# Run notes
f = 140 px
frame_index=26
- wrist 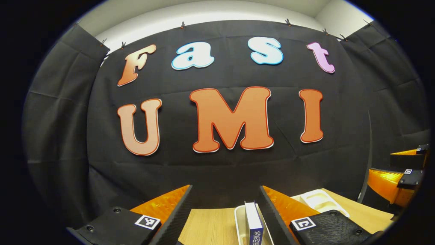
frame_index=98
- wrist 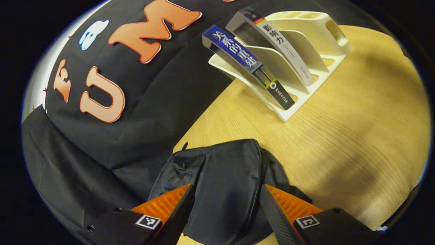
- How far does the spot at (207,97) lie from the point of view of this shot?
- 75.4 cm.
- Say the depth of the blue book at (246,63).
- 23.2 cm.
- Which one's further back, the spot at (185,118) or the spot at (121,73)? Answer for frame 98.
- The spot at (185,118).
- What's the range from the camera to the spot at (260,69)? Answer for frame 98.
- 24.2 cm.
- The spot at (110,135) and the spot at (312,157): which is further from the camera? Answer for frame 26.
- The spot at (110,135).
